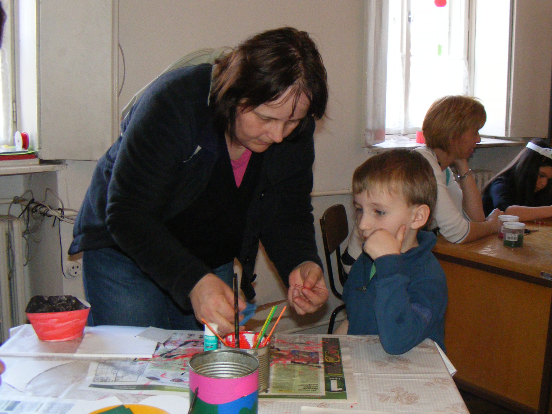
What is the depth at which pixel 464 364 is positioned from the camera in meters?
2.24

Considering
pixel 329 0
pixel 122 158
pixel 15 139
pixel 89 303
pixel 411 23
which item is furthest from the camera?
pixel 411 23

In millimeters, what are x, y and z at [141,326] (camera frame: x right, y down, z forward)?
(-313, 278, 1215)

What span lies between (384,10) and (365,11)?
10 cm

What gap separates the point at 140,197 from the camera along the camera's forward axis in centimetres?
108

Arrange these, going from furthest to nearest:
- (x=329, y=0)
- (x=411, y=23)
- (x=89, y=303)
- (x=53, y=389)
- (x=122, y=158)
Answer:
1. (x=411, y=23)
2. (x=329, y=0)
3. (x=89, y=303)
4. (x=122, y=158)
5. (x=53, y=389)

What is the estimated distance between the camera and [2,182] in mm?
2263

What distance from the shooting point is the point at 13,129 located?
2267 millimetres

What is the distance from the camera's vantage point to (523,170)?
2853 mm

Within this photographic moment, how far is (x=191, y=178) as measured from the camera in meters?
1.16

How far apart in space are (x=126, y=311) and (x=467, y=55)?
3.37m

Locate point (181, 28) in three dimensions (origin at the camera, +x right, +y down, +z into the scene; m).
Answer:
(-0.41, -0.77, 2.25)

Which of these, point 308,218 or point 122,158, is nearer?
point 122,158

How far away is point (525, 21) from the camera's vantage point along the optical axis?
3465 mm

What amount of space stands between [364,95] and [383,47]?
27cm

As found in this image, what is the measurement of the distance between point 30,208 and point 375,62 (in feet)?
5.96

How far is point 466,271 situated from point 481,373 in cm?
44

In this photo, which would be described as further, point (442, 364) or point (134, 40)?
point (134, 40)

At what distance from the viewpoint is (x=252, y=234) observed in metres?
1.36

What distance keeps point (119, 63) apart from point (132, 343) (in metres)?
1.39

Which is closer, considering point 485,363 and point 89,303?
point 89,303

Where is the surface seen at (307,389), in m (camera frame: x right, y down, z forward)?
(0.06, 0.33, 0.93)

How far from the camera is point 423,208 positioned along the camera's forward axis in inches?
53.4
